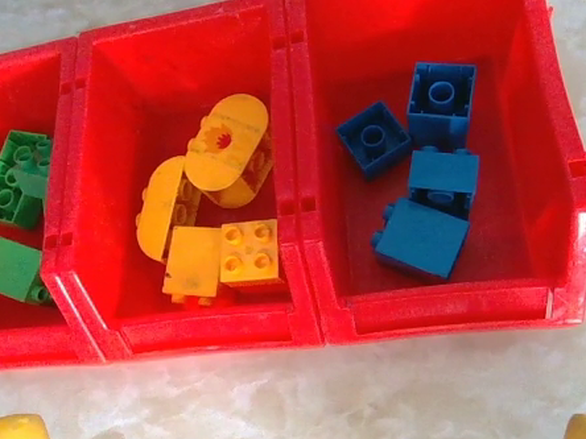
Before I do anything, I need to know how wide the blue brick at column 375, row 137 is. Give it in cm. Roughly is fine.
3 cm.

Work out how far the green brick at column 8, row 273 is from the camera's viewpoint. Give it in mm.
310 mm.

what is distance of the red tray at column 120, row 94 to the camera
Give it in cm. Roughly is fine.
31 cm.

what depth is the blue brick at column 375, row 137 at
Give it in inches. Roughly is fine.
12 in.

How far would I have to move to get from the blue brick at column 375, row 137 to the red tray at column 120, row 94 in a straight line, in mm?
153 mm.

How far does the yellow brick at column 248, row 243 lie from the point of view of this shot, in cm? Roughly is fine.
27 cm.

